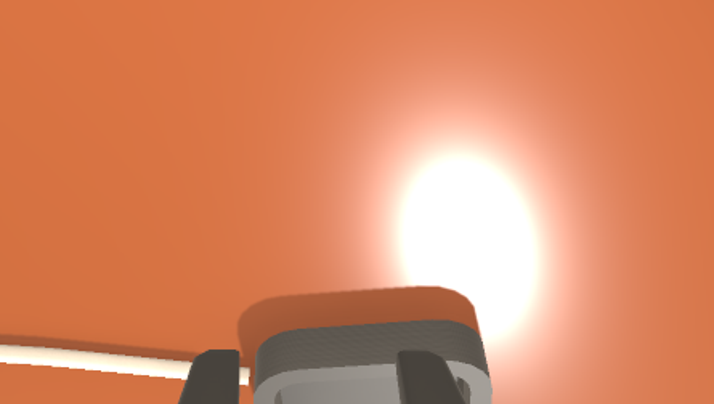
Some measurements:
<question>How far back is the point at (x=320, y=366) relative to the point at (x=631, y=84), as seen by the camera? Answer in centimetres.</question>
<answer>5.1 cm</answer>
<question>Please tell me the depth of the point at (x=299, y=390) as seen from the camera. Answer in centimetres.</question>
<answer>32.9 cm</answer>
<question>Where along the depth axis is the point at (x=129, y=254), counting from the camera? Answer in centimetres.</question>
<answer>27.9 cm</answer>
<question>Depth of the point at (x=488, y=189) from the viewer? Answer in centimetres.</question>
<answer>26.8 cm</answer>
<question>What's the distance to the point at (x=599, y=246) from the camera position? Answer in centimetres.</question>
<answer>28.7 cm</answer>
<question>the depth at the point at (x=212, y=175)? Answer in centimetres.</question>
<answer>25.8 cm</answer>
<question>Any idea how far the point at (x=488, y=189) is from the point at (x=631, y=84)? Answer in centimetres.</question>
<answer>5.1 cm</answer>
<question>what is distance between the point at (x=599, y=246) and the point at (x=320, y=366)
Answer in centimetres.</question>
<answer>10.1 cm</answer>
